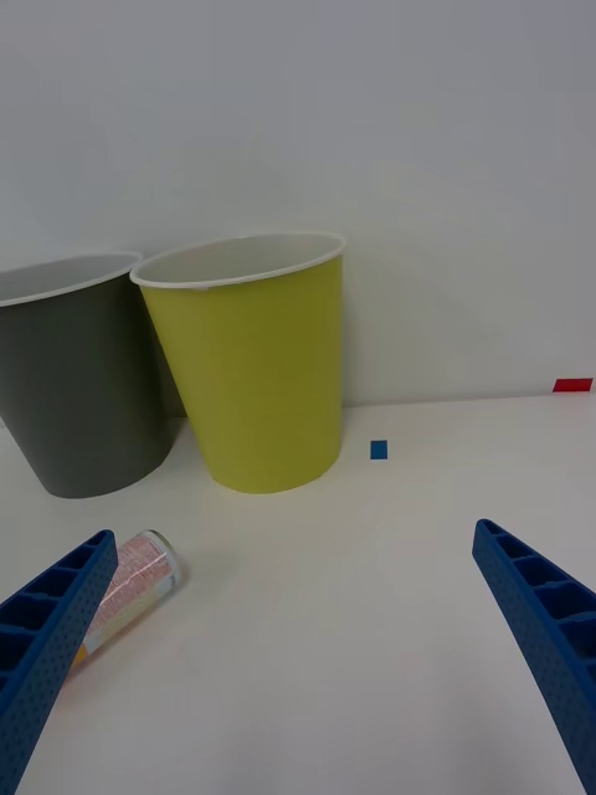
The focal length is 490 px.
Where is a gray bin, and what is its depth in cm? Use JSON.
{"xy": [80, 377], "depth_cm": 46.4}
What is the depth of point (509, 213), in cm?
52.5
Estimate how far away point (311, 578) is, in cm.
40.3
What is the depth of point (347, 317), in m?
0.598
